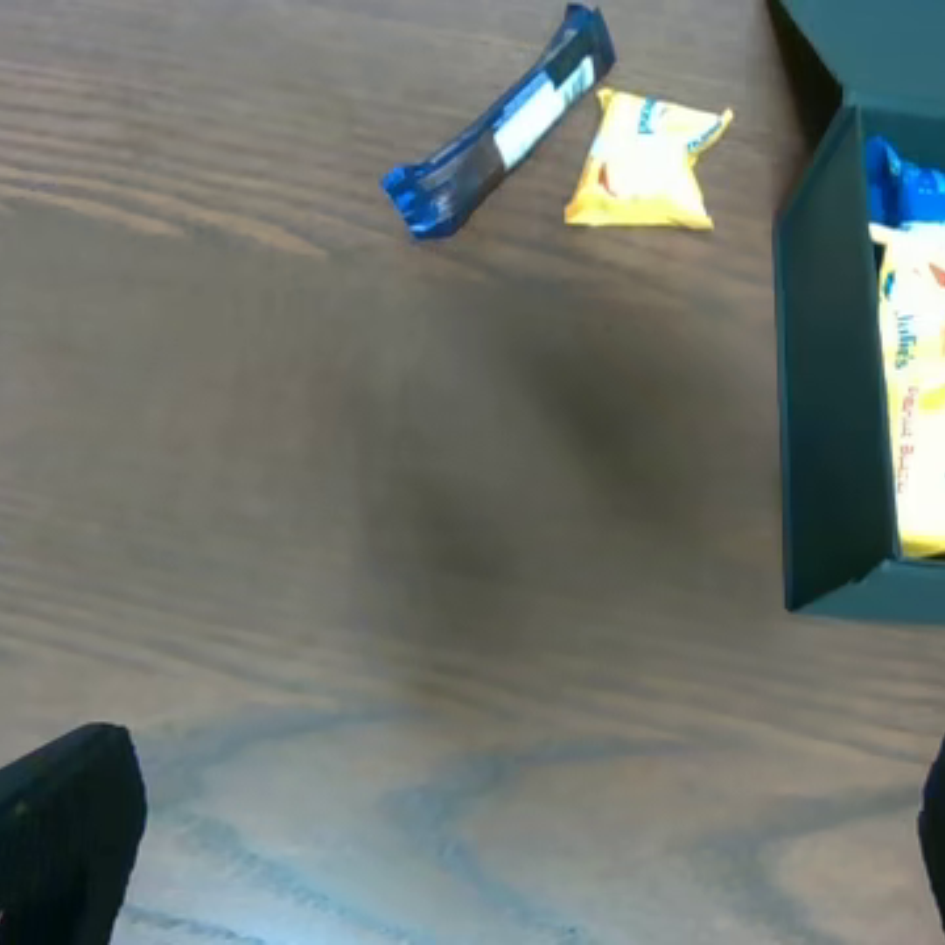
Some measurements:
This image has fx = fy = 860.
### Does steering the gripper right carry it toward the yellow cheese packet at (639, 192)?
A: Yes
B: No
A

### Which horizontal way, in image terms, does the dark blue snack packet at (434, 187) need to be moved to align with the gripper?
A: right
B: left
A

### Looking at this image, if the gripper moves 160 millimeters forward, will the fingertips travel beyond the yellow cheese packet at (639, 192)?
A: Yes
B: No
B

